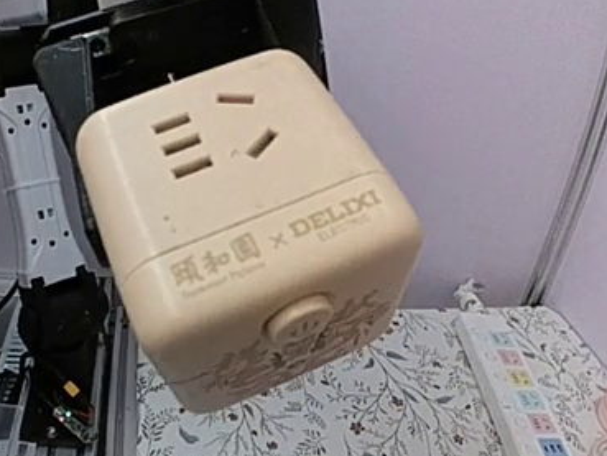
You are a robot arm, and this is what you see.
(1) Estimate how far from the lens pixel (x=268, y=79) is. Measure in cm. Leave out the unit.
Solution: 11.6
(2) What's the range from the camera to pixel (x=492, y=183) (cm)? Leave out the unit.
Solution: 85.1
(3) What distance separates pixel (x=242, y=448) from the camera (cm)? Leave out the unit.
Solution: 55.9
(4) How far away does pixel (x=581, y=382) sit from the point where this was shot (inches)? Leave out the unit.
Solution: 29.7
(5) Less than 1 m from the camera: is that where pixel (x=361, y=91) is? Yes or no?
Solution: yes
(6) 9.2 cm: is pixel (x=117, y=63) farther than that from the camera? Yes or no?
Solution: yes
